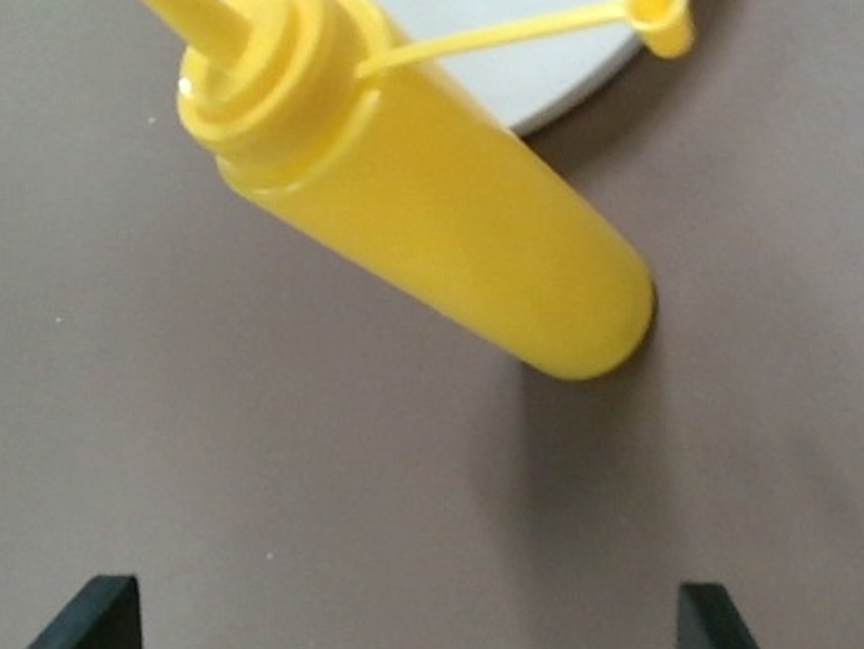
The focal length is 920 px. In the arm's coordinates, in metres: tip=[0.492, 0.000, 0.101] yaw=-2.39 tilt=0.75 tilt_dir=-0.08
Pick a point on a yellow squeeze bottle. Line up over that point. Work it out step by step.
Yellow squeeze bottle: at (416, 187)
Where the gripper would land: (641, 619)
Gap right in the image: about 0.007 m (measured in the arm's xy plane; from this camera angle, the point appears left of the landing spot)
Gap up in the image: about 0.077 m
Image right, in the arm's axes = (cos(yaw), sin(yaw)) = (cos(-2.39), sin(-2.39)) = (-0.731, -0.683)
Image up, in the arm's axes = (-sin(yaw), cos(yaw)) = (0.683, -0.731)
Move = gap right * image right + gap up * image up = 0.007 * (-0.731, -0.683) + 0.077 * (0.683, -0.731) = (0.047, -0.061) m
Target = tip + move = (0.492, 0.000) + (0.047, -0.061) = (0.539, -0.061) m
Length of the move = sqrt(0.047^2 + (-0.061)^2) = 0.077 m
Already lined up (within 0.02 m)? 0.077 >= 0.02, so no
